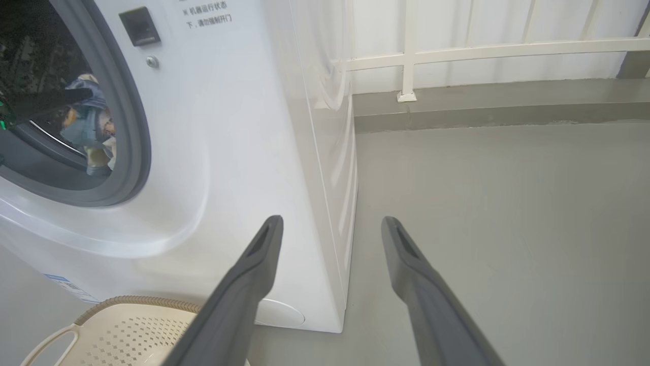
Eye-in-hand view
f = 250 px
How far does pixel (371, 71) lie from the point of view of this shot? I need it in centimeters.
101.0 centimeters

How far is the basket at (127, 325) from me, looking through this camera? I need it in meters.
0.415 meters

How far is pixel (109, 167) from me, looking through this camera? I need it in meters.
0.310 meters

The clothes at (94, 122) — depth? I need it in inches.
10.8 inches

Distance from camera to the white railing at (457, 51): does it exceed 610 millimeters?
Yes

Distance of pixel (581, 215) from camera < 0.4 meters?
No

